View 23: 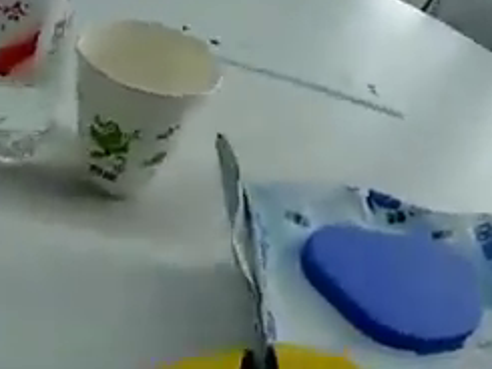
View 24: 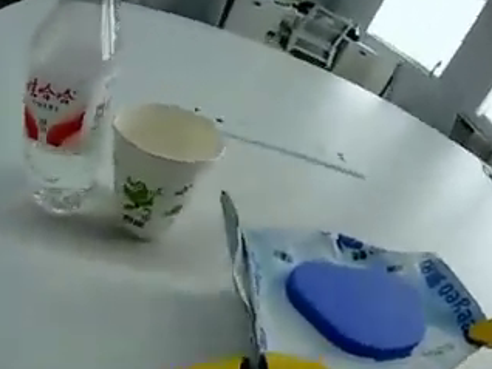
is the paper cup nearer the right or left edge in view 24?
Left
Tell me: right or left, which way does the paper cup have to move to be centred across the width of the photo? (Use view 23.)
Right
